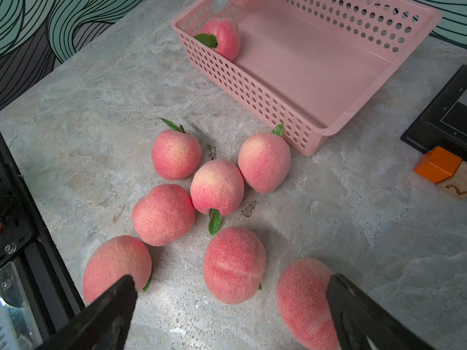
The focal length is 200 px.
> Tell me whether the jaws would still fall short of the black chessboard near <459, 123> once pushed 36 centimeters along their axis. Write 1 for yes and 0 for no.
0
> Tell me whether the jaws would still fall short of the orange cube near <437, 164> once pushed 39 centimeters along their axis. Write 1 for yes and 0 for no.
0
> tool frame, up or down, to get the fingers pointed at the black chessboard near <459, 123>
up
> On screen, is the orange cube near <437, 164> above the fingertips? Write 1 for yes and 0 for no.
1
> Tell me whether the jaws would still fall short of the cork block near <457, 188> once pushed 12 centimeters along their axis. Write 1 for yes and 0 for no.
1
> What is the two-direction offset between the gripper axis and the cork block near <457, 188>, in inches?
11.4 inches to the right, then 1.5 inches down
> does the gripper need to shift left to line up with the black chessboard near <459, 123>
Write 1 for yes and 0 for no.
0
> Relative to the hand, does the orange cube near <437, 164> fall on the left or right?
right
